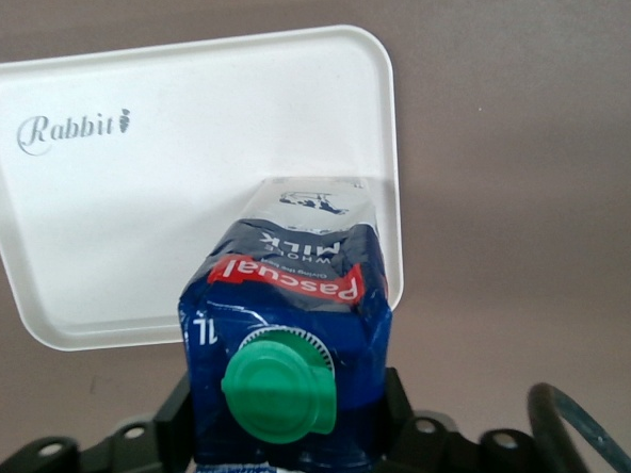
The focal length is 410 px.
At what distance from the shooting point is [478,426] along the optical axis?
36.2 cm

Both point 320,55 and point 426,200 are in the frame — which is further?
point 426,200

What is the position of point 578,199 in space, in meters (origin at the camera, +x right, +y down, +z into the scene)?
(0.199, -0.028, 0.308)

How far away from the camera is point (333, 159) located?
0.978 feet

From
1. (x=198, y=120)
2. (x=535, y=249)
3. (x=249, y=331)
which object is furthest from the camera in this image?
(x=535, y=249)

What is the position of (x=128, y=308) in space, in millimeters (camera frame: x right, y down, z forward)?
(-152, 58, 335)

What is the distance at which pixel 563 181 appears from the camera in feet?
0.999

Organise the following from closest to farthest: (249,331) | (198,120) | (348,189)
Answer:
1. (249,331)
2. (348,189)
3. (198,120)

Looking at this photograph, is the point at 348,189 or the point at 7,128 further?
the point at 7,128

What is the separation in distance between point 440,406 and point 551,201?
0.636ft

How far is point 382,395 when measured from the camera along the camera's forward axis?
0.432 feet

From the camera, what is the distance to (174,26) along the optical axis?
0.282 m

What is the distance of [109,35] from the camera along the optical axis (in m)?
0.284

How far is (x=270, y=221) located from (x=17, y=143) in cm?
23.0

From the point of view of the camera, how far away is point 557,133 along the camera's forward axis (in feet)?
0.970

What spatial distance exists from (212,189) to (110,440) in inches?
8.56

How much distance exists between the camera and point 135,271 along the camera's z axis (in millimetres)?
326

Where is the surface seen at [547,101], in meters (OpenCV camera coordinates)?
(0.165, -0.096, 0.290)

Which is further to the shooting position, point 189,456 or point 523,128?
point 523,128

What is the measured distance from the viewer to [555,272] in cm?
32.3

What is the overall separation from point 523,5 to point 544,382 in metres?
0.294

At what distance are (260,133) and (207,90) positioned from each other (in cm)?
4.8
